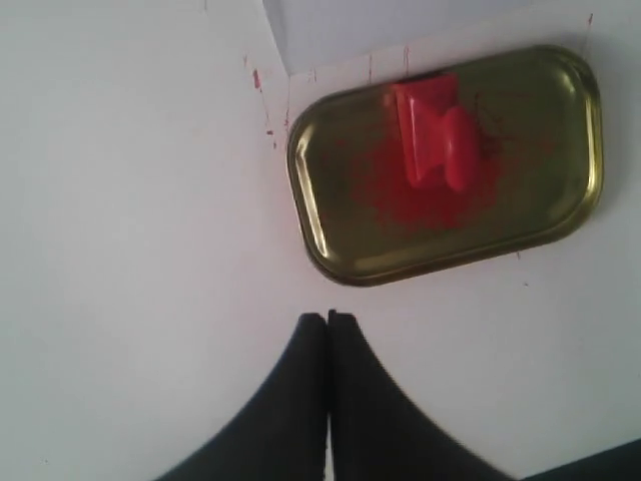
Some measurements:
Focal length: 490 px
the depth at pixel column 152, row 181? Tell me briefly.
Roughly 20.7cm from the viewpoint.
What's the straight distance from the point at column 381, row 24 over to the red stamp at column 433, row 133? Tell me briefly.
Approximately 5.2cm.
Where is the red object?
The red object is in the shallow gold tray.
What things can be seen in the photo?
A gold tray, a red object, red marks, a white surface and a black gripper.
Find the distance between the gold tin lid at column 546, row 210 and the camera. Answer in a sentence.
The camera is 22.3cm from the gold tin lid at column 546, row 210.
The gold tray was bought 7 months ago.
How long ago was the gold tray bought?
7 months ago
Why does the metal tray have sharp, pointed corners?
It doesn't; its corners are rounded.
